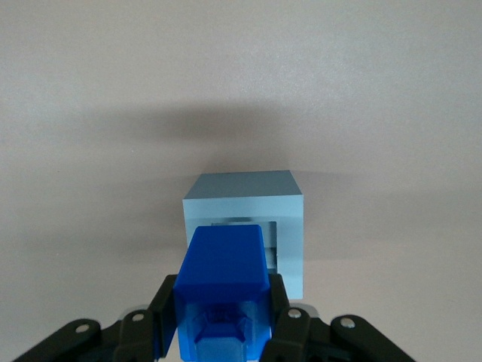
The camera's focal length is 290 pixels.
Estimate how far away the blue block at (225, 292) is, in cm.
12.8
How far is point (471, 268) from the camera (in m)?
0.31
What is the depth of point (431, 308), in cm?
32.8
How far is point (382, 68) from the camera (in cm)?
26.3
